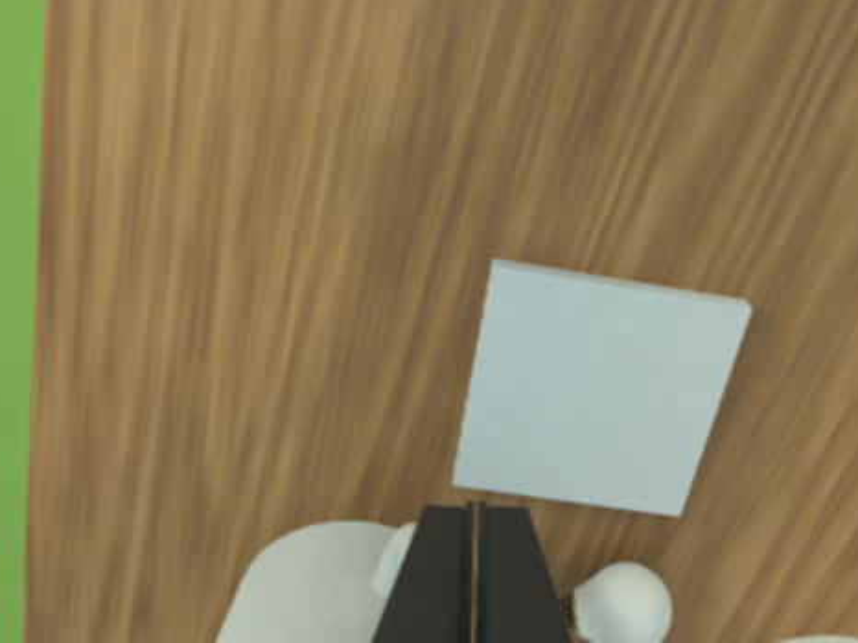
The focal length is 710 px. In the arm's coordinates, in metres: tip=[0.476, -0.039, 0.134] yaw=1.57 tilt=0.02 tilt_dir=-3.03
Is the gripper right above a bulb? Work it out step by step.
Bulb: pixel (619, 607)
Going straight down, the gripper lands at: (480, 338)
Error right in the picture ≈ 0.045 m
Error up in the picture ≈ -0.083 m
Picture right, in the arm's axes = (cos(yaw), sin(yaw)) = (cos(1.57), sin(1.57)) = (0.001, 1.000)
Picture up, in the arm's axes = (-sin(yaw), cos(yaw)) = (-1.000, 0.001)
Move = error right * picture right + error up * picture up = 0.045 * (0.001, 1.000) + (-0.083) * (-1.000, 0.001) = (0.083, 0.045) m
Goal = tip + move = (0.476, -0.039) + (0.083, 0.045) = (0.559, 0.006) m
Distance to move = sqrt(0.083^2 + 0.045^2) = 0.094 m
Lined up (within 0.02 m)? 0.094 >= 0.02, so no
